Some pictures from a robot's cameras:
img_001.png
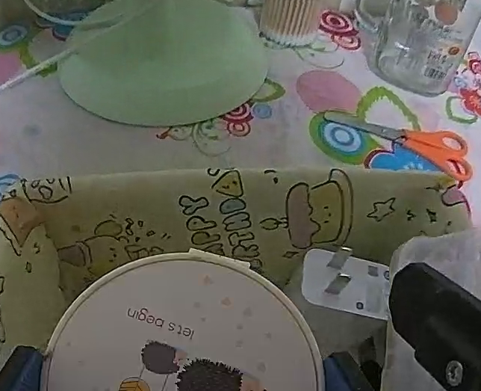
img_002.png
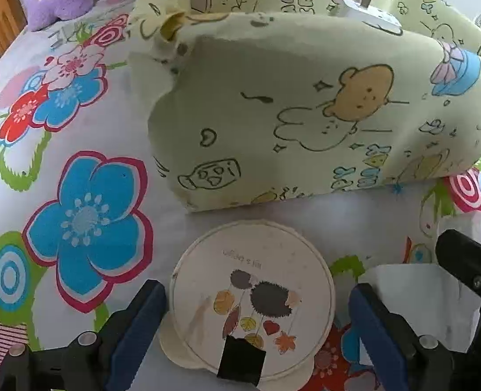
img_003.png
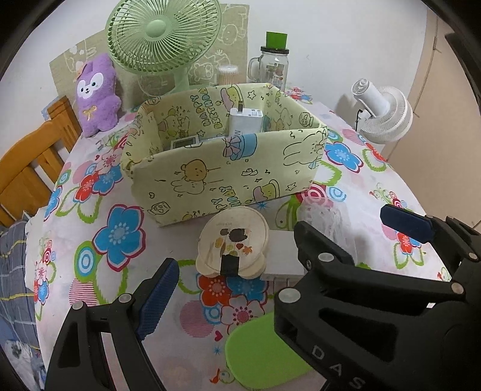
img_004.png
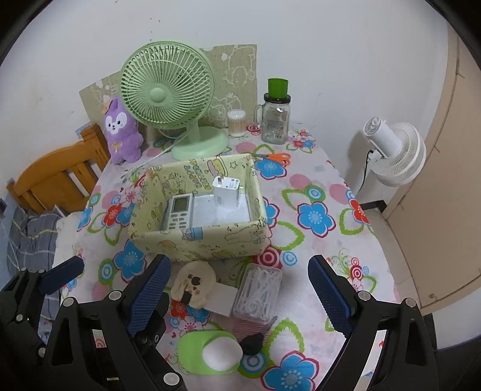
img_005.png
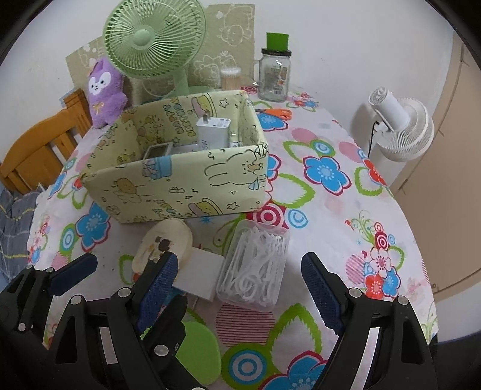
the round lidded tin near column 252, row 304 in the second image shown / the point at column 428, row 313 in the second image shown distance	8.1 centimetres
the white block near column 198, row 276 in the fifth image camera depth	16.1 centimetres
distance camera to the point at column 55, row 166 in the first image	29.6 centimetres
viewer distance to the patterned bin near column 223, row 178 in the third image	16.1 centimetres
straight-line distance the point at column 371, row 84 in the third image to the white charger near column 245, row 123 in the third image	61.1 centimetres
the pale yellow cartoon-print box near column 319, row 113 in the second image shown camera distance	7.8 centimetres
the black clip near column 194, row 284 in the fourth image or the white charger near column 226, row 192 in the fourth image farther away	the white charger
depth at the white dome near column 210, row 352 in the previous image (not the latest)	18.7 centimetres
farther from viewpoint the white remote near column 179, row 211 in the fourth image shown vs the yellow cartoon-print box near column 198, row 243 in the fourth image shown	the white remote
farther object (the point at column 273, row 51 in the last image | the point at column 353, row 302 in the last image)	the point at column 273, row 51 in the last image
